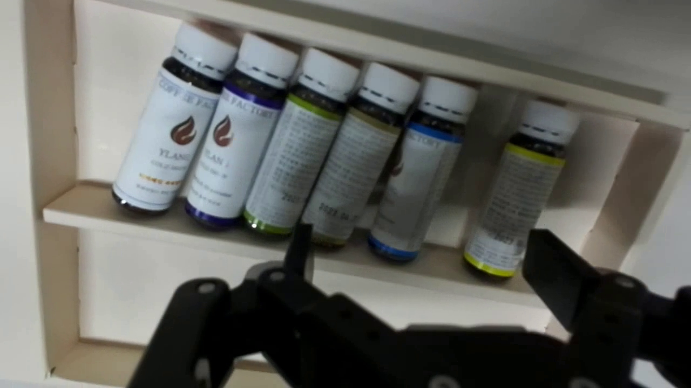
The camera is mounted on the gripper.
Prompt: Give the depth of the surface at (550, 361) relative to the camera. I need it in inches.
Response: About 3.4 inches from the camera.

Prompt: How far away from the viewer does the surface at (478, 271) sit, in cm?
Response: I'd estimate 18.8 centimetres.

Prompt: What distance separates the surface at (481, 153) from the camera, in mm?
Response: The surface at (481, 153) sits about 179 millimetres away.

